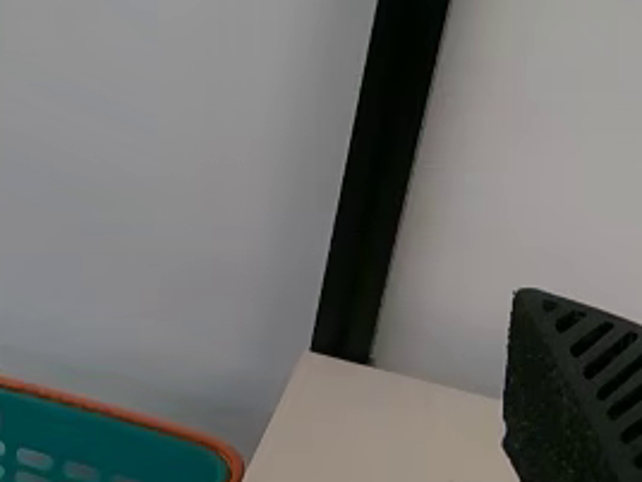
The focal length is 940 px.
Q1. Tell me how far into the scene the black pole @ <384, 111> sits, measured from the camera. [inches]
A1. about 21.6 inches

Q2. Quick one: depth of pixel <348, 70>, in inches?
A2. about 23.2 inches

Q3. What's the distance from my viewpoint to pixel <389, 420>, in inches?
A3. about 21.8 inches

Q4. Along the viewing direction, how far away is the green basket @ <144, 444>, in inches?
A4. about 23.0 inches

Q5. depth from camera for pixel <456, 241>
[inches]
A5. about 24.1 inches

